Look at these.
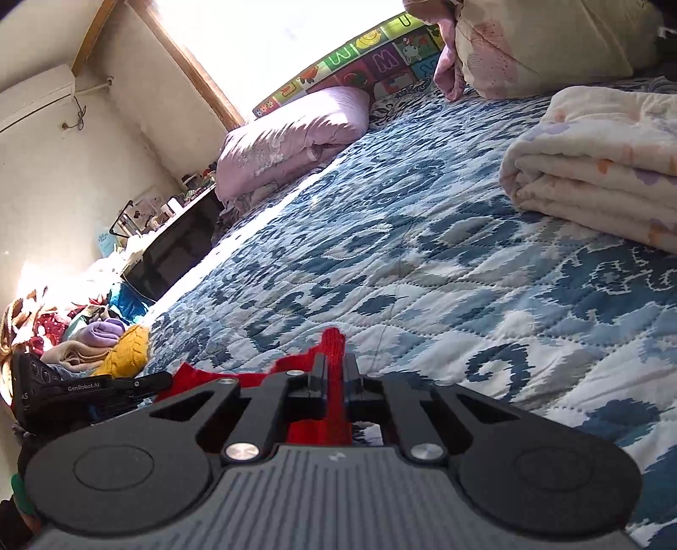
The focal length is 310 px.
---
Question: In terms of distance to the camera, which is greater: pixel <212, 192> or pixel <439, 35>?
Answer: pixel <212, 192>

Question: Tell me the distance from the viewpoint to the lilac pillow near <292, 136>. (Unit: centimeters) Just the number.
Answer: 105

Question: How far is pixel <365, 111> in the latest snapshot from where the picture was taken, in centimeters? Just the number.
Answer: 121

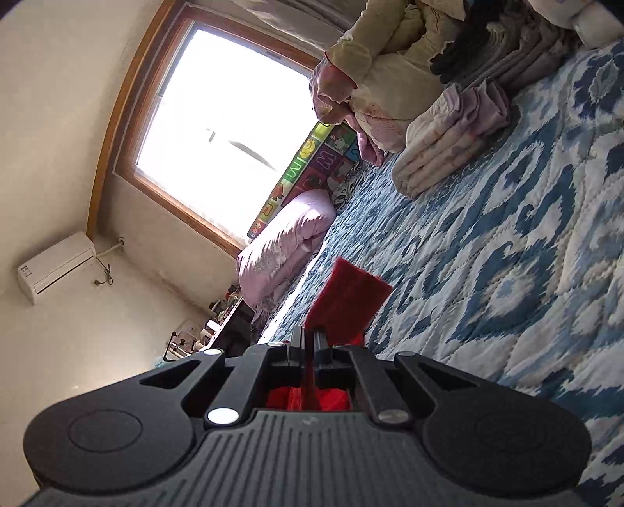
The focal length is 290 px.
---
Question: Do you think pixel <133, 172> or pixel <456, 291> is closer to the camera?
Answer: pixel <456, 291>

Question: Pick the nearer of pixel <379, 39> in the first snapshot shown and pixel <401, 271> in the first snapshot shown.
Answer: pixel <401, 271> in the first snapshot shown

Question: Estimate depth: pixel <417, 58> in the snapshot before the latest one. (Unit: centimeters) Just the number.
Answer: 117

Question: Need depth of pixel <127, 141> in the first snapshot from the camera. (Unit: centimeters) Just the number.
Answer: 185

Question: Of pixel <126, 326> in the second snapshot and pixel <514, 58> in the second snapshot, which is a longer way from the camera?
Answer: pixel <126, 326> in the second snapshot

